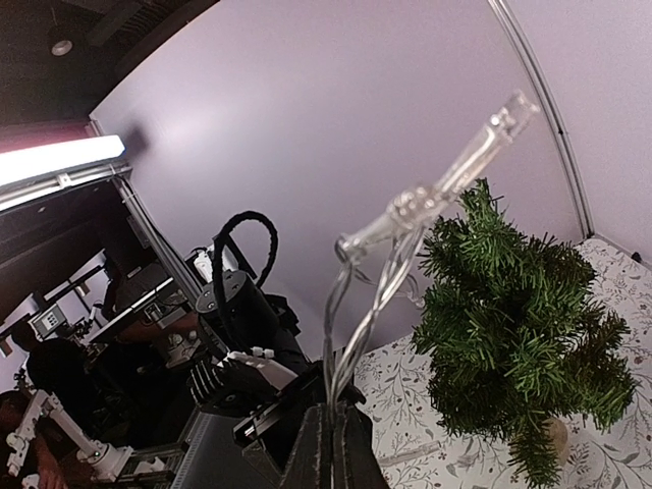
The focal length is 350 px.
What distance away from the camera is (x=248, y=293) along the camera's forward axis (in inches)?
11.21

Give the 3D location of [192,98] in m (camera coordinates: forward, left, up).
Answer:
(0.737, 0.323, 0.343)

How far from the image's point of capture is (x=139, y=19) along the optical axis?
218.2 centimetres

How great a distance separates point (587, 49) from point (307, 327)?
3.001 feet

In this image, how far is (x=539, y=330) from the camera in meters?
0.236

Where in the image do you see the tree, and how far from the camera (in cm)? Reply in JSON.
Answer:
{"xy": [519, 335], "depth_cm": 23.8}

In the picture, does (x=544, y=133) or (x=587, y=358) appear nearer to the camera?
(x=587, y=358)

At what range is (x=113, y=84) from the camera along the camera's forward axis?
8.147ft

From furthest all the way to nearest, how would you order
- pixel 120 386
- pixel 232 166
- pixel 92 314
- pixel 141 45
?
pixel 92 314
pixel 120 386
pixel 141 45
pixel 232 166

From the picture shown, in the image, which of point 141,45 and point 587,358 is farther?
point 141,45

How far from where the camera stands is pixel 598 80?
0.457 meters

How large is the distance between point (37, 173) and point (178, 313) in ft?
2.090

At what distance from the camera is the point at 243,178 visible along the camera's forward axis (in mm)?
795

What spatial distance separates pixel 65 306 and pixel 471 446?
4108mm

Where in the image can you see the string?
(405, 229)

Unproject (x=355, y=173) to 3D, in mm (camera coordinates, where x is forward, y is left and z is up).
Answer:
(773, -62, 155)

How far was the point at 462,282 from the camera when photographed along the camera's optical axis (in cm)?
29.8

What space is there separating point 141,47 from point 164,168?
242.1 centimetres

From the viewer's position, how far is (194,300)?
0.889 m
